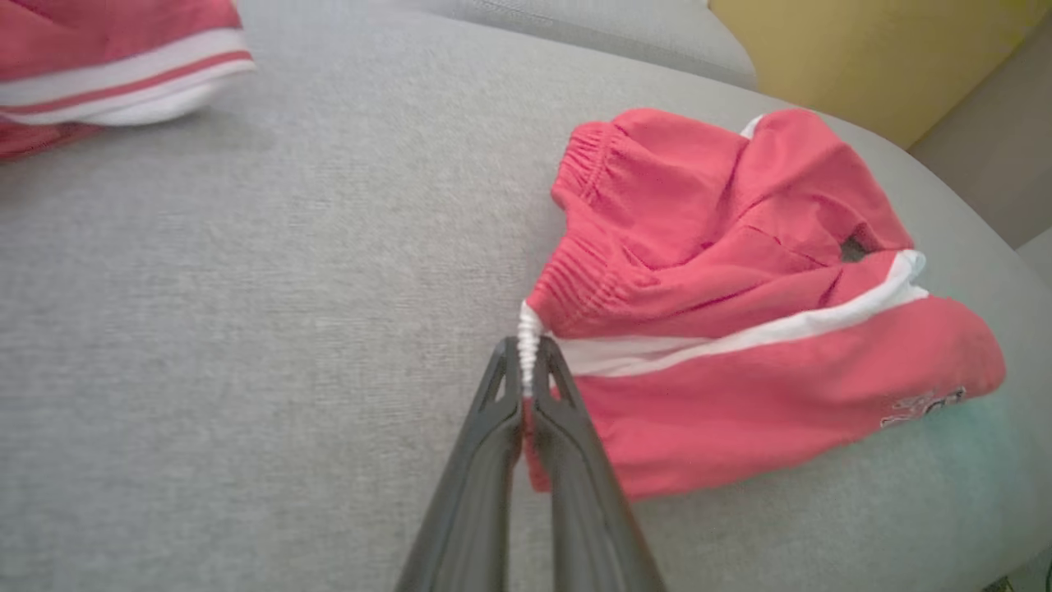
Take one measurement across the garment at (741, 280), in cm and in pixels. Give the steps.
Actual span ≈ 17.5 cm
Opposite edges: (681, 117), (808, 458)
Apparent span = √((808 - 681)² + (458 - 117)²) = 364 px
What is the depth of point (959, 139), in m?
0.68
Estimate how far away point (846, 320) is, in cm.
17.6
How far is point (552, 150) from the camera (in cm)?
23.6
